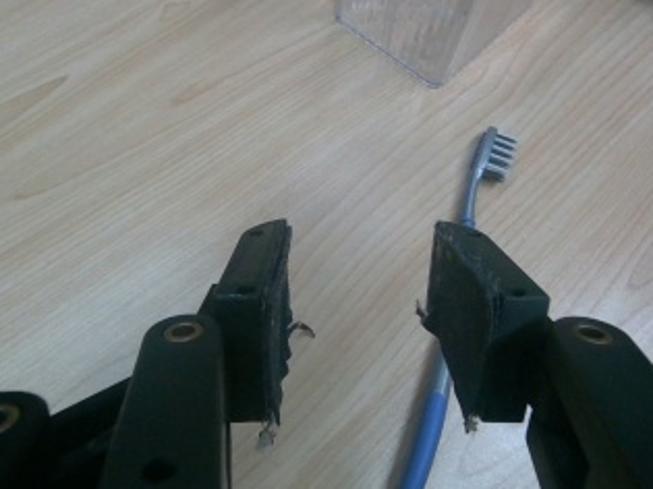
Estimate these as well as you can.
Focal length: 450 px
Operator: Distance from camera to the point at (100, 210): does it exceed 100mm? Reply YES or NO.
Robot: YES
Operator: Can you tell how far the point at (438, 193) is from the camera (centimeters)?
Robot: 23cm
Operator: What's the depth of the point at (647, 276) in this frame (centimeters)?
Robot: 21cm
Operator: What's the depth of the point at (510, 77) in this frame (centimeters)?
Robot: 26cm
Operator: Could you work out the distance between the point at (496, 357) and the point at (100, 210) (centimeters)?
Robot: 20cm
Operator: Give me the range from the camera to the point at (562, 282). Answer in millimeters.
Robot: 210mm
